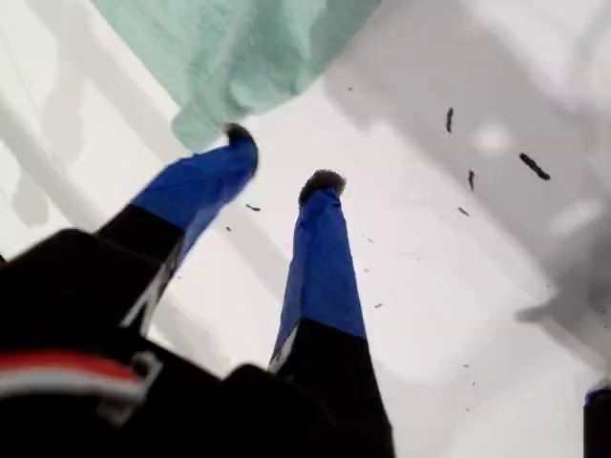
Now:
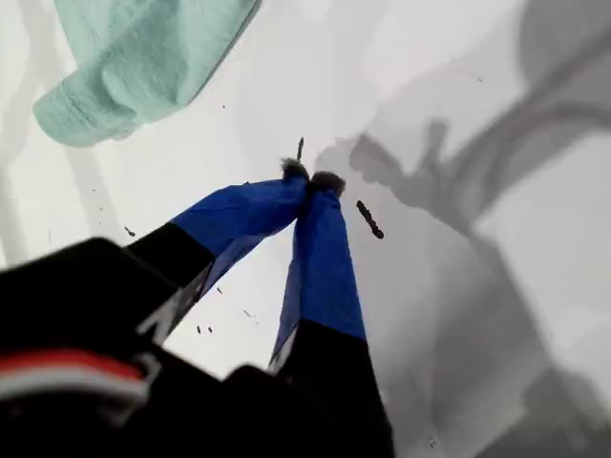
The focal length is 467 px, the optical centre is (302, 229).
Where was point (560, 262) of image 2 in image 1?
out of view
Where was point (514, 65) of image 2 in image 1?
out of view
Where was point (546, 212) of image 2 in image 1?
out of view
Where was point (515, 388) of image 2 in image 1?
out of view
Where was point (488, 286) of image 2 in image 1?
out of view
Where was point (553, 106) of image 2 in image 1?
out of view
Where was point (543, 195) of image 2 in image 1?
out of view
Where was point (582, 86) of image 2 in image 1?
out of view
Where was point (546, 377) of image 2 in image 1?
out of view
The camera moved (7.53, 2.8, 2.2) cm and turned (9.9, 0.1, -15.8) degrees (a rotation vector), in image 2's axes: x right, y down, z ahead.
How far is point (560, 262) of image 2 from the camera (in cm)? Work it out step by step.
Match in image 1: out of view, so can't triangulate
Estimated depth ≈ 13.6 cm
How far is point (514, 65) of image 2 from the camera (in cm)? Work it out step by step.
Match in image 1: out of view, so can't triangulate
Estimated depth ≈ 13.4 cm
